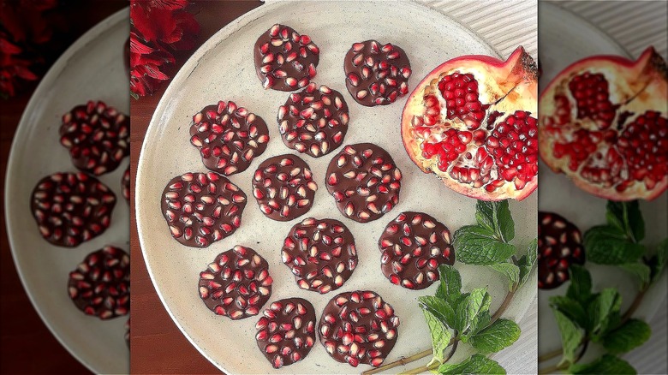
1. More than 6.8 cm wide: is that true of the pomegranate half near <477, 126>? Return JSON.
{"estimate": true}
2. Determine the physical width of the mint leaf near <480, 247>. (Unit: cm) Return JSON.
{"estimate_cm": 2.3}
3. will need to grip the chocolate disc near <202, 208>, how wide is it
(Unit: cm) Return JSON.
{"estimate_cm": 5.2}
4. How long is the mint leaf near <480, 247> in reality? (Unit: cm) Return JSON.
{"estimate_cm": 3.8}
5. Estimate the camera's range to the mint leaf near <480, 247>. (Unit: cm) Return JSON.
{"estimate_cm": 42.5}
